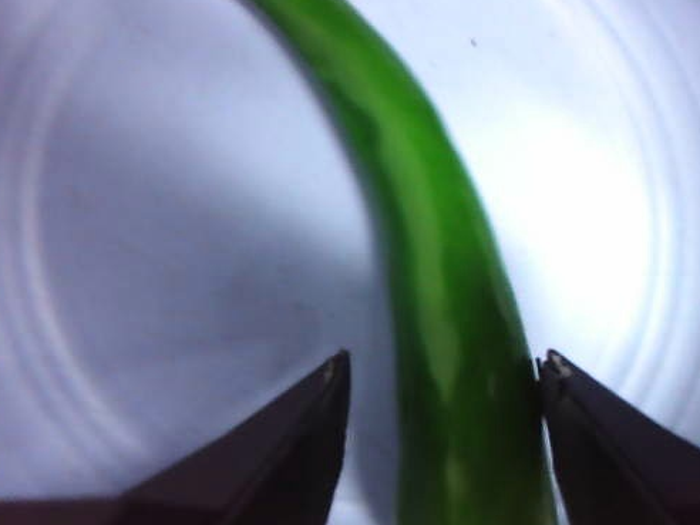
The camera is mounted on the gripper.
Prompt: how to center the jaws on the plate at (125, 185)? left or right, up or down, how much
In cm, please.
Response: left by 9.8, then up by 1.9

Prompt: What is the current distance between the fingertips and the pepper at (424, 258)? In cm, please.
Response: 6.5

Prompt: how far till the fingertips are even with the plate at (125, 185)
In cm, please.
Response: 7.6

